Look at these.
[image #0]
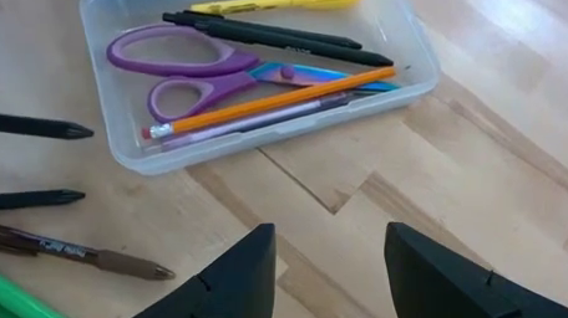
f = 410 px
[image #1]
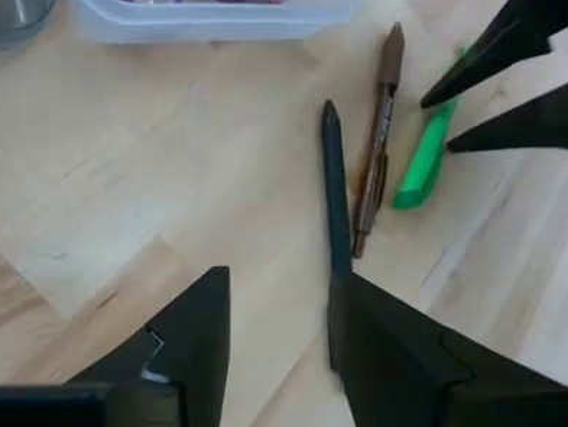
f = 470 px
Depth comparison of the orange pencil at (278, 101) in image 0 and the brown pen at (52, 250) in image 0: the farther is the orange pencil.
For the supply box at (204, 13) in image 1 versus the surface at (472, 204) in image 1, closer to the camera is the supply box at (204, 13) in image 1.
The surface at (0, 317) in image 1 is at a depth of 0.16 meters.
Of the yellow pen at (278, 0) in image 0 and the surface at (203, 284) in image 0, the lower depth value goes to the surface at (203, 284) in image 0.
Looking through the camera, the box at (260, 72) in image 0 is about 0.29 meters away.
